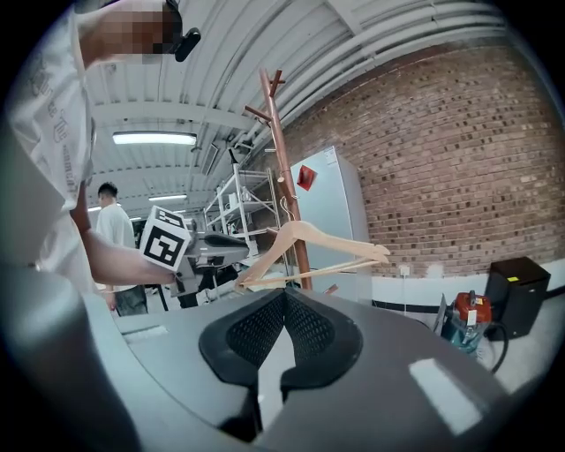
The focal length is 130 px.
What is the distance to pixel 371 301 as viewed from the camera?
1.127 m

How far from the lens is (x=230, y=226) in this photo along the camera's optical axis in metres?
2.316

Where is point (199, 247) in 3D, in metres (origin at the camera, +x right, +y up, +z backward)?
(-0.150, -0.045, -0.210)

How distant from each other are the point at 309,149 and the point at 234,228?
1730 millimetres

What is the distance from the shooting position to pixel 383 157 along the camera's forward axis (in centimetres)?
98.2

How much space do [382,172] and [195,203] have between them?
5.597 metres

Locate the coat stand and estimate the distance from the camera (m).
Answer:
(286, 169), 0.366 m

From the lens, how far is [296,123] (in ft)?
5.372

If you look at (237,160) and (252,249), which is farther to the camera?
(237,160)

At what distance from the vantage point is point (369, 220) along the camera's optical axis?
1175mm

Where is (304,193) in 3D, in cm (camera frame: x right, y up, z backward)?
(14.2, 20.9, -96.6)

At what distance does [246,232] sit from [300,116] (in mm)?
1758

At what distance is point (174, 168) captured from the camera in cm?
257.3

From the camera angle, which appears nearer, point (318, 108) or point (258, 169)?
point (318, 108)

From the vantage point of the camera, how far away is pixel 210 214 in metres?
4.230

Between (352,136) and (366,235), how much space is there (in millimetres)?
1001

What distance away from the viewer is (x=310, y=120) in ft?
4.811

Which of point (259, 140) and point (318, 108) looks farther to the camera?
point (259, 140)
